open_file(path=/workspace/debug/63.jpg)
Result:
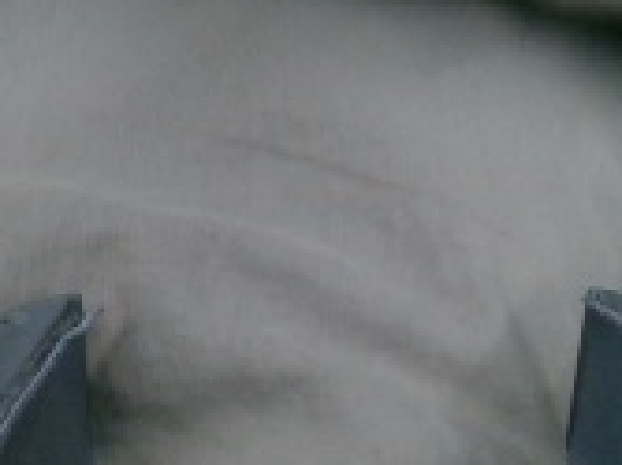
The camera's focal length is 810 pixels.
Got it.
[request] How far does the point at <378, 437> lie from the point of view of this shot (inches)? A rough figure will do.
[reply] 3 inches
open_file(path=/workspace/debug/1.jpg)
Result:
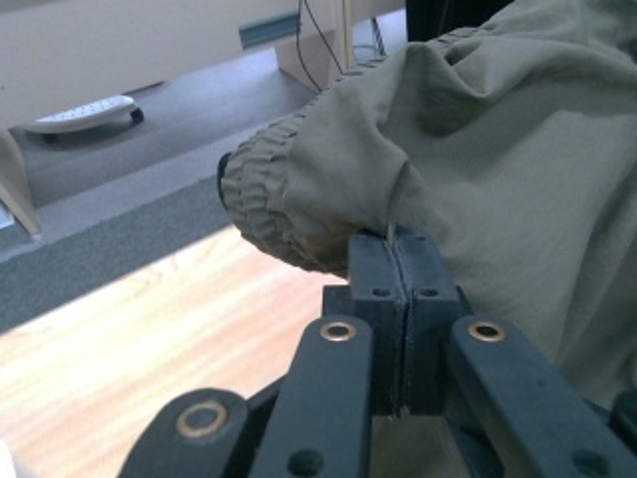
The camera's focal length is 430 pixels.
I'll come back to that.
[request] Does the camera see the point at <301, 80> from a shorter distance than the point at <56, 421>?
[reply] no
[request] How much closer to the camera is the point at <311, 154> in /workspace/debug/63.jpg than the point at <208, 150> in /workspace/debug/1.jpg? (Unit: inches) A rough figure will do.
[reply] 59 inches
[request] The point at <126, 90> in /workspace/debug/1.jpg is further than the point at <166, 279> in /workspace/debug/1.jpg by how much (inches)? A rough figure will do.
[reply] 36 inches
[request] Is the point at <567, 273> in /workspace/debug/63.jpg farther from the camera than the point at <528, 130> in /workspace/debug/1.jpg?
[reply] no
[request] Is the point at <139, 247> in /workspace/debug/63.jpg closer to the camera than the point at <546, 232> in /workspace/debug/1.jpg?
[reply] yes
